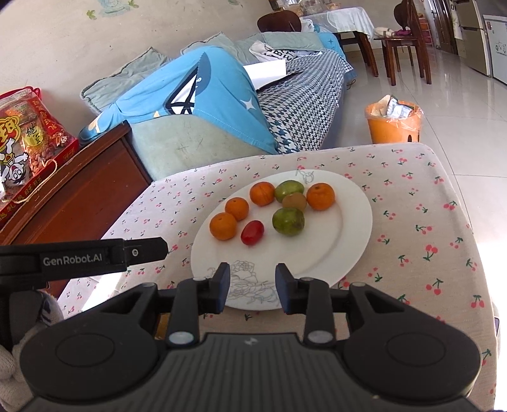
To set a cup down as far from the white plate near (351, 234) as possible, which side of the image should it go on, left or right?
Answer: Left
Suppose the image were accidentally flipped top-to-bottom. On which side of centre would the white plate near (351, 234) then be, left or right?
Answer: Right
